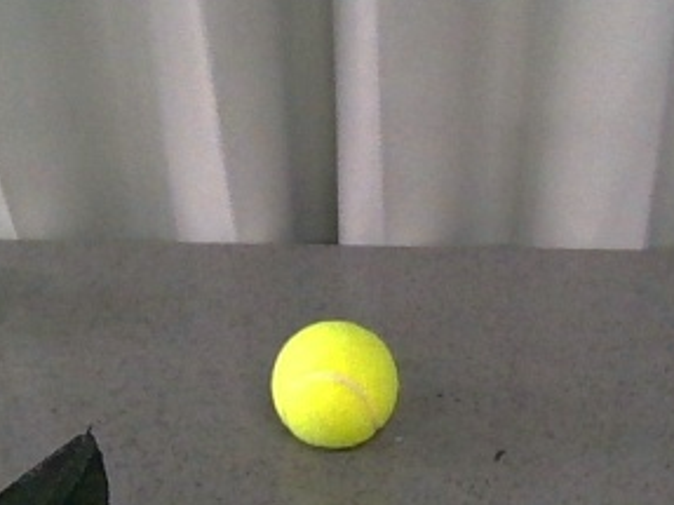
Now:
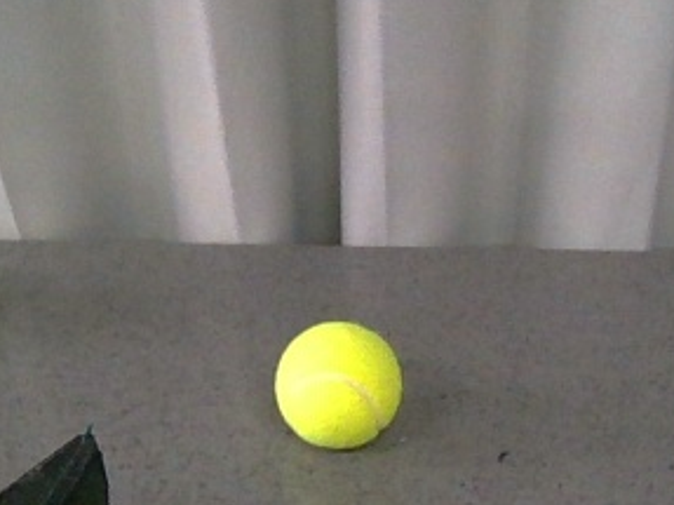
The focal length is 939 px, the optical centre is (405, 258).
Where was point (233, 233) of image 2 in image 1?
[230, 233]
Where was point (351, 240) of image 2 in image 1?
[348, 240]
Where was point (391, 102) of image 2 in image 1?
[387, 101]
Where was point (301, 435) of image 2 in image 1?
[297, 434]
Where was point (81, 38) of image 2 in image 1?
[77, 38]
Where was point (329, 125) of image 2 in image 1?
[326, 124]
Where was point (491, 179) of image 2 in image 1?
[488, 178]
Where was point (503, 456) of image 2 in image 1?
[500, 455]
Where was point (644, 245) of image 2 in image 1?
[641, 244]
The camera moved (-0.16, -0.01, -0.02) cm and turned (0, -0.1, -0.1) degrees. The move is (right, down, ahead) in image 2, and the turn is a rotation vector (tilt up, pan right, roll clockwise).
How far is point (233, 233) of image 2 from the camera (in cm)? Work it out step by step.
In image 1: (230, 233)
Lens distortion: small
Corrected for the turn = (230, 233) rotated by (0, 0.1, 0.1) degrees = (232, 233)
Parallax in x = 232 - 233 = -1 px, too small to triangulate
Depth by eye ≈ 70.9 cm
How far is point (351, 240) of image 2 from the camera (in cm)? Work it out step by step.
In image 1: (348, 240)
Lens distortion: small
Corrected for the turn = (348, 240) rotated by (0, 0.1, 0.1) degrees = (350, 240)
Parallax in x = 350 - 351 = -1 px, too small to triangulate
Depth by eye ≈ 71.5 cm
